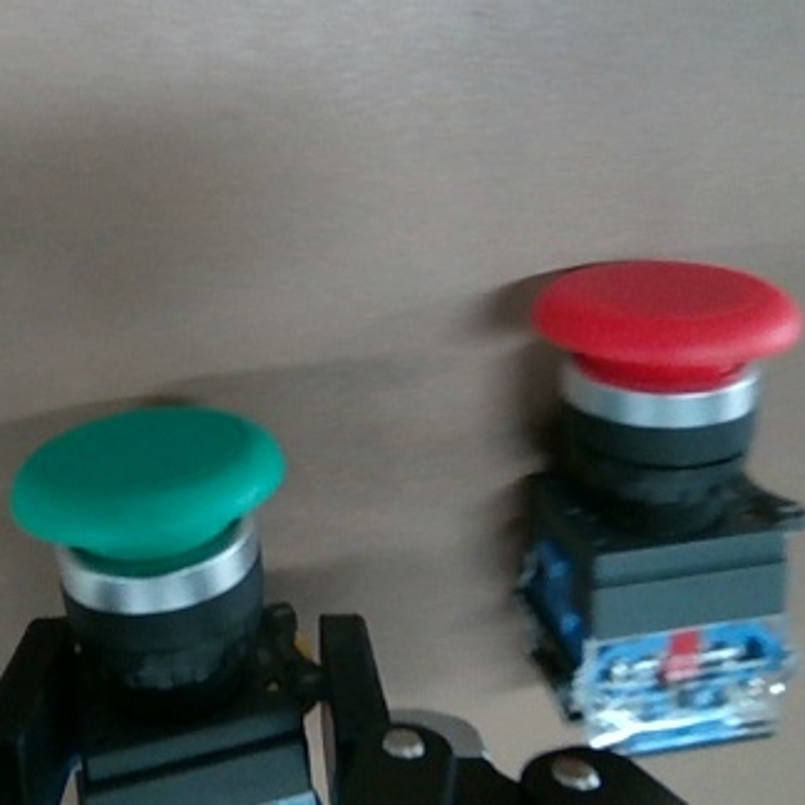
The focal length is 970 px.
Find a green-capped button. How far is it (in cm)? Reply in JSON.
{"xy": [140, 485], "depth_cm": 12.6}
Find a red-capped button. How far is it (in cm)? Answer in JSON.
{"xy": [642, 324], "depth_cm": 13.7}
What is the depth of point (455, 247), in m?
0.156
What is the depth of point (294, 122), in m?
0.149
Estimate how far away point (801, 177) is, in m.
0.159
